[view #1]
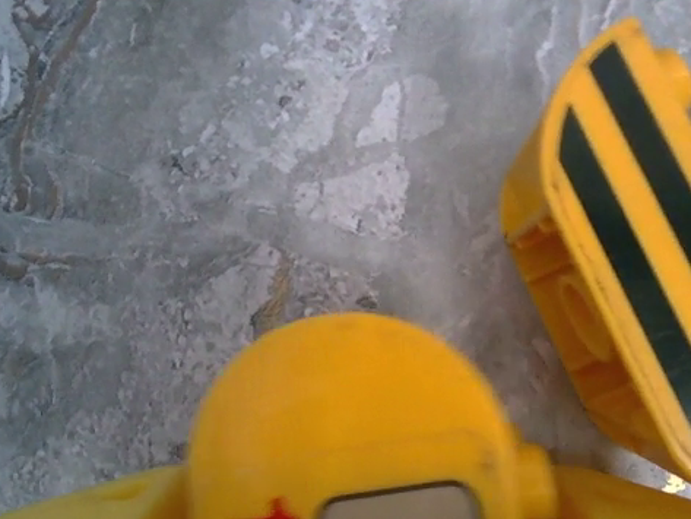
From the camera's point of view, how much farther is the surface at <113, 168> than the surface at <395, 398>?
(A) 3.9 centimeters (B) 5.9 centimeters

(A) 3.9 centimeters

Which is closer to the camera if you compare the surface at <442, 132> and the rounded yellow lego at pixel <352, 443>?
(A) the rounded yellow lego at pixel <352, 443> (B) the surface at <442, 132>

(A) the rounded yellow lego at pixel <352, 443>

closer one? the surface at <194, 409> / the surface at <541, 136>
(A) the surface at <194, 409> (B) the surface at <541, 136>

(B) the surface at <541, 136>

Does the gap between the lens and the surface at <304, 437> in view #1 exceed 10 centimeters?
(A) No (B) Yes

(A) No

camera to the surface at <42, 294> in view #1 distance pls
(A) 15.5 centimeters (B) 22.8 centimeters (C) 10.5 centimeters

(C) 10.5 centimeters

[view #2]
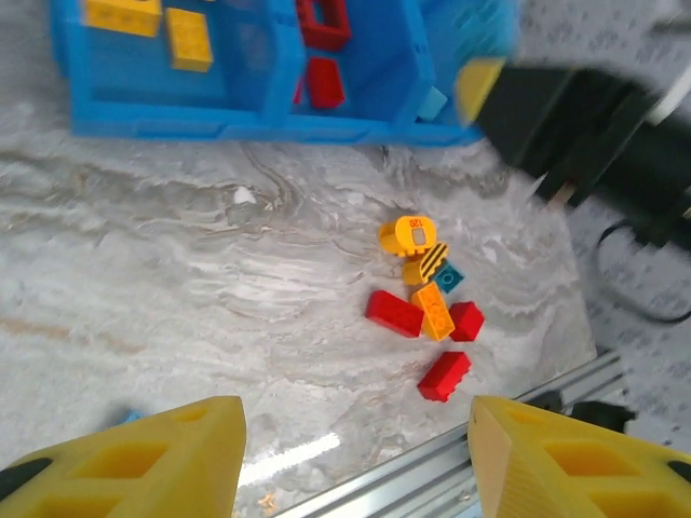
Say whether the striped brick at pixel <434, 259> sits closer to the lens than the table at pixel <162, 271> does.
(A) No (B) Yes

(A) No

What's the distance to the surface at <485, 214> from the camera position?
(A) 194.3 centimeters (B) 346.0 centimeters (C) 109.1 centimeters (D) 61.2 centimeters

(D) 61.2 centimeters

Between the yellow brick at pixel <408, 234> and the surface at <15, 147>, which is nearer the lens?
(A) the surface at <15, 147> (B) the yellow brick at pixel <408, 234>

(A) the surface at <15, 147>

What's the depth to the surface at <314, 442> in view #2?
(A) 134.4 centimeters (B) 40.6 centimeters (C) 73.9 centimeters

(B) 40.6 centimeters

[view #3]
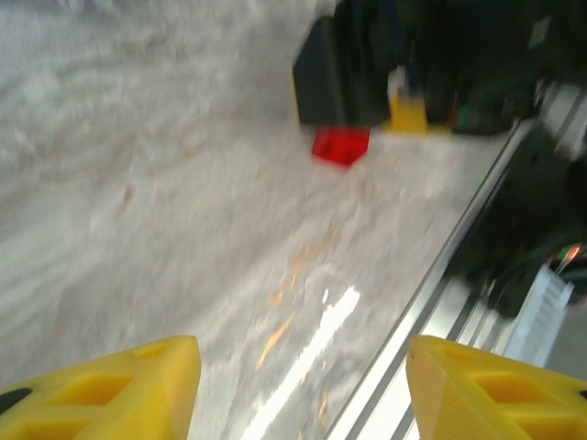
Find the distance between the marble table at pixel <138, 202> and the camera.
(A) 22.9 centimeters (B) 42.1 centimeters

(A) 22.9 centimeters

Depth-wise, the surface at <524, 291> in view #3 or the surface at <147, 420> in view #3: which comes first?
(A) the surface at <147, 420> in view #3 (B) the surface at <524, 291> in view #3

(A) the surface at <147, 420> in view #3

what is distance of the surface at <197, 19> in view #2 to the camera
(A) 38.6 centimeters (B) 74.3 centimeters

(A) 38.6 centimeters

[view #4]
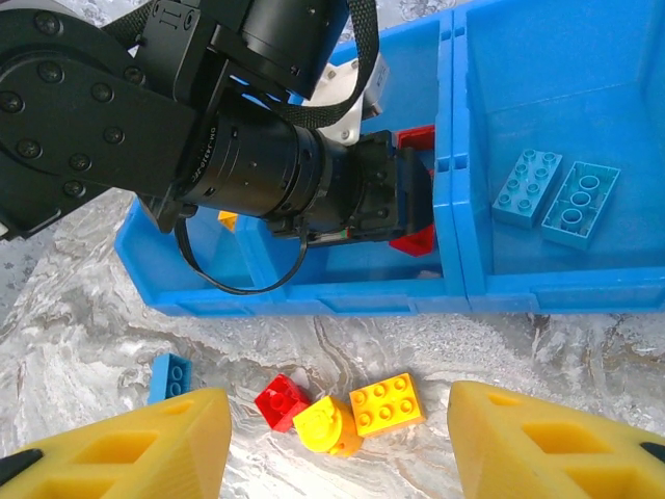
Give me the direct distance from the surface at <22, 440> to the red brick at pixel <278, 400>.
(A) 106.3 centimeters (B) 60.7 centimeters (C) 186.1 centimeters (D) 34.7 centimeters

(D) 34.7 centimeters

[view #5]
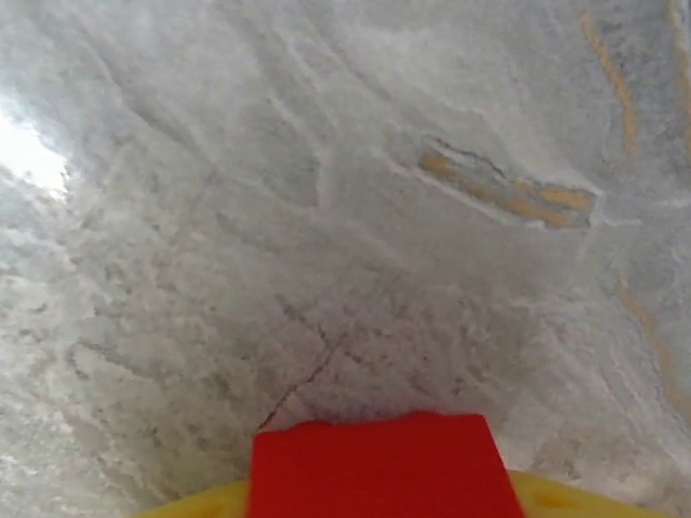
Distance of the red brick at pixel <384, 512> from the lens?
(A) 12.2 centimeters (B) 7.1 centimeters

(B) 7.1 centimeters

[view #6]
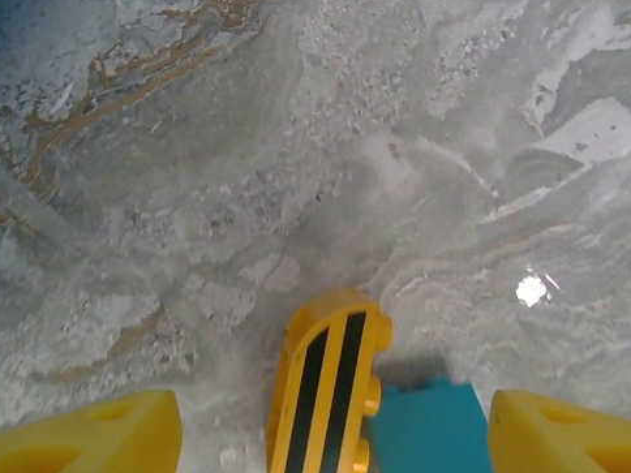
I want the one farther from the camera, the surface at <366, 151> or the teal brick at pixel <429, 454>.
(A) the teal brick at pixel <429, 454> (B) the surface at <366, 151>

(B) the surface at <366, 151>

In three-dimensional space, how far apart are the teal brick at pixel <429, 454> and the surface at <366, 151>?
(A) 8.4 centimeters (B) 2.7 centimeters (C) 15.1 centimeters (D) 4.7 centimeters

(A) 8.4 centimeters

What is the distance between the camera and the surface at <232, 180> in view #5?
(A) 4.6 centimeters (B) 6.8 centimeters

(B) 6.8 centimeters

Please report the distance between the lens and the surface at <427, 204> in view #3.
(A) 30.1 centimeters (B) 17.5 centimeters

(A) 30.1 centimeters

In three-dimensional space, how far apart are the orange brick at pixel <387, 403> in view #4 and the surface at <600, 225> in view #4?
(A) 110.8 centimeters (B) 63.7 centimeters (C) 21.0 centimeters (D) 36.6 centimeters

(C) 21.0 centimeters

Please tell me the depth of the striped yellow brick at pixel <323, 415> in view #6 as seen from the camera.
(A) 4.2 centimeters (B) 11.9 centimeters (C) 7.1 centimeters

(B) 11.9 centimeters

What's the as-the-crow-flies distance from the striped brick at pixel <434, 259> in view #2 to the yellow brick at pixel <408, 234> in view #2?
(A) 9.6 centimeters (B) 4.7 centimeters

(B) 4.7 centimeters

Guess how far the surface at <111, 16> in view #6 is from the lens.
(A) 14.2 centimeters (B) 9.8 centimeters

(A) 14.2 centimeters

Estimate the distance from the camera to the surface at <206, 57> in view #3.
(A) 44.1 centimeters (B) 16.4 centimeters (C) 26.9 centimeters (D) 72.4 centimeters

(C) 26.9 centimeters

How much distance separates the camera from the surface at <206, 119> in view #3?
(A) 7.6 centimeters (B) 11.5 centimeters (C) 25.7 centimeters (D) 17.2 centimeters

(C) 25.7 centimeters

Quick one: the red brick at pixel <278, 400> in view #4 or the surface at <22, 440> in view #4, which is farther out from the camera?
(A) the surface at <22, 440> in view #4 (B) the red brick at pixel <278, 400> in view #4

(A) the surface at <22, 440> in view #4

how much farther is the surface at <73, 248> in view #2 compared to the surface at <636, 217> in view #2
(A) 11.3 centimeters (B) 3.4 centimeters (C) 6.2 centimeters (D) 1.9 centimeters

(A) 11.3 centimeters

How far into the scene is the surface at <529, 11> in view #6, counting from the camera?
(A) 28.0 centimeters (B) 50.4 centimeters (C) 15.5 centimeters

(C) 15.5 centimeters

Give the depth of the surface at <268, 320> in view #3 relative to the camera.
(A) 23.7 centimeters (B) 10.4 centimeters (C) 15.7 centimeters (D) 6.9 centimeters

(A) 23.7 centimeters

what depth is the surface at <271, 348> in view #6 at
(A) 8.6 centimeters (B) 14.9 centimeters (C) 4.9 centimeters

(B) 14.9 centimeters

